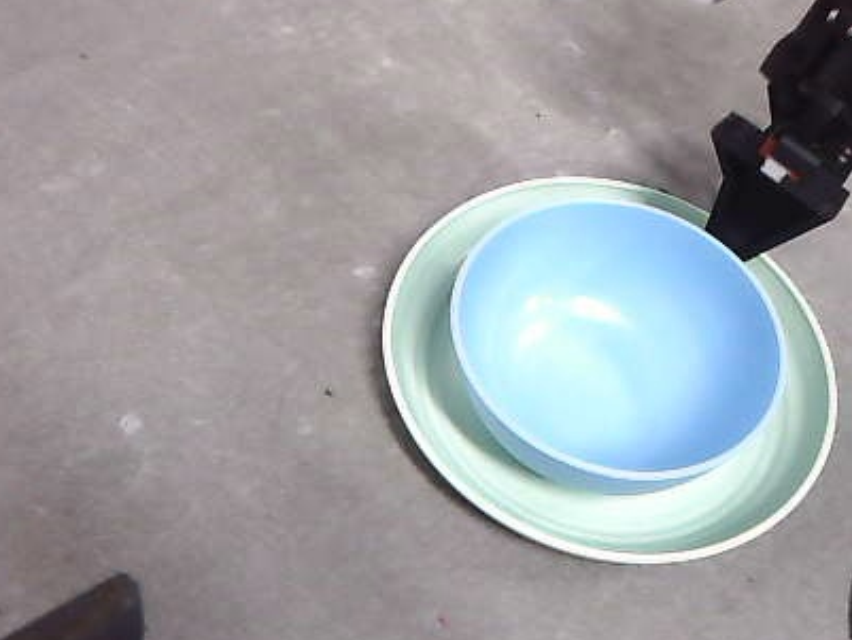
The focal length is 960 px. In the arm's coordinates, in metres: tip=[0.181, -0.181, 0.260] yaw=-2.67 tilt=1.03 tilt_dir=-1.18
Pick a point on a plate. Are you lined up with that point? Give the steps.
Plate: pixel (442, 430)
Going straight down, the gripper lands: below the image
Error right in the image ≈ 0.001 m
Error up in the image ≈ 0.174 m
Image right, in the arm's axes = (cos(yaw), sin(yaw)) = (cos(-2.67), sin(-2.67)) = (-0.891, -0.454)
Image up, in the arm's axes = (-sin(yaw), cos(yaw)) = (0.454, -0.891)
Move = error right × image right + error up × image up = 0.001 × (-0.891, -0.454) + 0.174 × (0.454, -0.891) = (0.078, -0.155) m
Goal = tip + move = (0.181, -0.181) + (0.078, -0.155) = (0.259, -0.336) m
Length of the move = √(0.078² + (-0.155)²) = 0.174 m
Lined up (within 0.02 m)? 0.174 ≥ 0.02, so no
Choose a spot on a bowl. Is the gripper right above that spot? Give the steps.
Bowl: pixel (623, 330)
Going straight down, the gripper lands: below the image
Error right in the image ≈ 0.085 m
Error up in the image ≈ 0.241 m
Image right, in the arm's axes = (cos(yaw), sin(yaw)) = (cos(-2.67), sin(-2.67)) = (-0.891, -0.454)
Image up, in the arm's axes = (-sin(yaw), cos(yaw)) = (0.454, -0.891)
Move = error right × image right + error up × image up = 0.085 × (-0.891, -0.454) + 0.241 × (0.454, -0.891) = (0.034, -0.253) m
Goal = tip + move = (0.181, -0.181) + (0.034, -0.253) = (0.215, -0.434) m
Length of the move = √(0.034² + (-0.253)²) = 0.255 m
Lined up (within 0.02 m)? 0.255 ≥ 0.02, so no
